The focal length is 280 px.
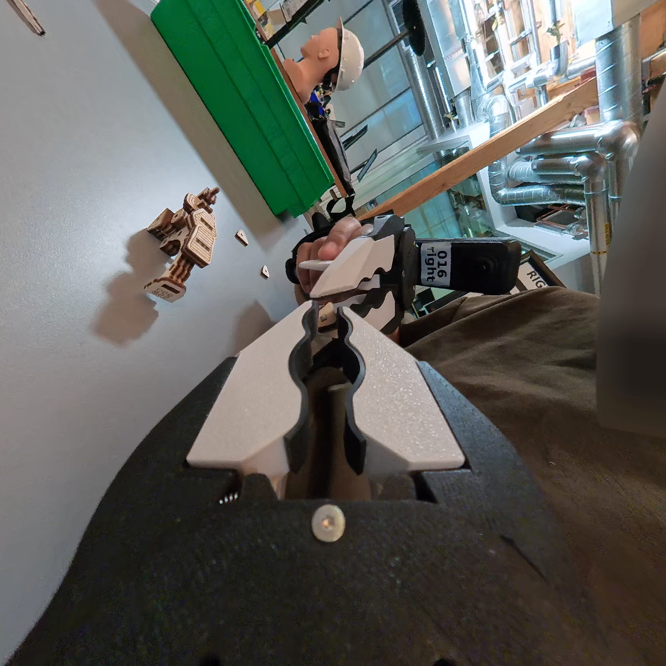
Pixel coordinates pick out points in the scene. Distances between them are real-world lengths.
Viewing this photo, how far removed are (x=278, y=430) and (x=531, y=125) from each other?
334.4cm

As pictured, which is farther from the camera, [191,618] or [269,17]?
[269,17]

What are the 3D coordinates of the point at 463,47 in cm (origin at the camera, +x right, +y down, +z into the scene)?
(173.4, -379.7, 371.0)

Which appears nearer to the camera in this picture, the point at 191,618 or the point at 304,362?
the point at 191,618

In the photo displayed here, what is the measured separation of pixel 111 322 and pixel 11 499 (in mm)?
75

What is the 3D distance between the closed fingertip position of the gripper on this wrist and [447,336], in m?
0.237

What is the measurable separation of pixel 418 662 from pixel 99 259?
0.185 metres

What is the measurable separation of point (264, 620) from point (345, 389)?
0.819ft

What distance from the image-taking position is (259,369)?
3.57 inches

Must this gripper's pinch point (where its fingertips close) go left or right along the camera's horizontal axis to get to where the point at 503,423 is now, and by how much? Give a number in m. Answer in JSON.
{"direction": "right", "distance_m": 0.143}

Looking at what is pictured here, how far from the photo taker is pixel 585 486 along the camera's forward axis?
180 millimetres

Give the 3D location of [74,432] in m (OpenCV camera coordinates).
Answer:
(-0.095, 0.036, 0.102)

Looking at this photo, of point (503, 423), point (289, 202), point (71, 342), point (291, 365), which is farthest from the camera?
point (289, 202)

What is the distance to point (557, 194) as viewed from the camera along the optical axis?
2.881m

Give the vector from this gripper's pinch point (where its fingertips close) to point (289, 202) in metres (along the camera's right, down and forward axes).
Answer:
(-0.067, -0.189, 0.280)

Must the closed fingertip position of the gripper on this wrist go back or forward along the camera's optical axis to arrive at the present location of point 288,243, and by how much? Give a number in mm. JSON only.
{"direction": "forward", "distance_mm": 297}

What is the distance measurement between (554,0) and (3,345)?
339.9cm

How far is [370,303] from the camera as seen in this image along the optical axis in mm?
202

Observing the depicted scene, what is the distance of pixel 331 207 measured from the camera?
185.4 centimetres

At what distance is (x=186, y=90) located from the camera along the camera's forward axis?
0.345 meters

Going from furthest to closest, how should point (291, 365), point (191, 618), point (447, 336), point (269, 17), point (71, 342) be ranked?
point (269, 17) → point (447, 336) → point (71, 342) → point (291, 365) → point (191, 618)

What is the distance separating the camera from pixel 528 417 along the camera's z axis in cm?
22.9

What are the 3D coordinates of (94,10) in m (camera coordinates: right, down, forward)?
(-0.204, -0.276, 0.239)

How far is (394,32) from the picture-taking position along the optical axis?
4.752 m

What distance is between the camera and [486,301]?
38.6 centimetres

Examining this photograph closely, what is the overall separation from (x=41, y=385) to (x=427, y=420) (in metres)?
0.132

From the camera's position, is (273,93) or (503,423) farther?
(273,93)
